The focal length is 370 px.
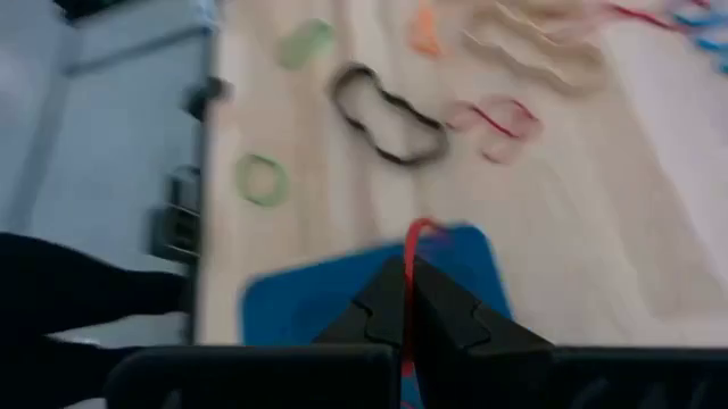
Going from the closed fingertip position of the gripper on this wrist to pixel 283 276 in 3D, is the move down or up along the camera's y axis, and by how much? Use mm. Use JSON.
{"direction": "down", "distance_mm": 35}

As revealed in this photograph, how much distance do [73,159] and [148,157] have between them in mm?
474

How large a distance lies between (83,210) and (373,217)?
5.954ft

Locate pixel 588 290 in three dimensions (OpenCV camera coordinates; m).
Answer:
(0.167, 0.063, 0.273)

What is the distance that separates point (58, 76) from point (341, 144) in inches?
98.38

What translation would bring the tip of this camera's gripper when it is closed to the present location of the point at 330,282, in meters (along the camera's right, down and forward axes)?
(-0.038, 0.041, 0.182)

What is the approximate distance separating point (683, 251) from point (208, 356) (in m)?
0.338

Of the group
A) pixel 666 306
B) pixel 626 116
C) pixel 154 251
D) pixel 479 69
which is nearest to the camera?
pixel 666 306

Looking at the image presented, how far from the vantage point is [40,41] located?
224.2cm

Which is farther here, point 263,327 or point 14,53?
point 14,53

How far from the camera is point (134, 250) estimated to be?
1.478m

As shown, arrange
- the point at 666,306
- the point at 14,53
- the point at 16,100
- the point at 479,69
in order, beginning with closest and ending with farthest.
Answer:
the point at 666,306 → the point at 479,69 → the point at 16,100 → the point at 14,53

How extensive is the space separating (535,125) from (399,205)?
14.1 cm

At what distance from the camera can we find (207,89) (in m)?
0.453

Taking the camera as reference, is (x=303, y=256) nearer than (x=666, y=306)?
No

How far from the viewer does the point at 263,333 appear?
28.9cm

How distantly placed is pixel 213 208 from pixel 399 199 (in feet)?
0.666

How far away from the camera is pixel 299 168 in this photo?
382 millimetres

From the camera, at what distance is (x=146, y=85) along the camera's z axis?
183.4cm

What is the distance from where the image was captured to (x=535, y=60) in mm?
351

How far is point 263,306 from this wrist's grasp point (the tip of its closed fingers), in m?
0.214

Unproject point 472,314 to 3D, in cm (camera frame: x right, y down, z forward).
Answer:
(2.0, 2.0, 6.8)

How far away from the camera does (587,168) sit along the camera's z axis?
0.304 m

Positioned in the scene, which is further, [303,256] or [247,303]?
[303,256]

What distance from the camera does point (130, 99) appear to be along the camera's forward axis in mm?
1828

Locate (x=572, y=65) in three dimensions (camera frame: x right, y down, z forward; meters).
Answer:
(0.193, -0.132, 0.340)

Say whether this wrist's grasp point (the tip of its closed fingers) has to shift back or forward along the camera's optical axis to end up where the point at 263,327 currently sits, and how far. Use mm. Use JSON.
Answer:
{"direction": "forward", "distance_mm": 183}
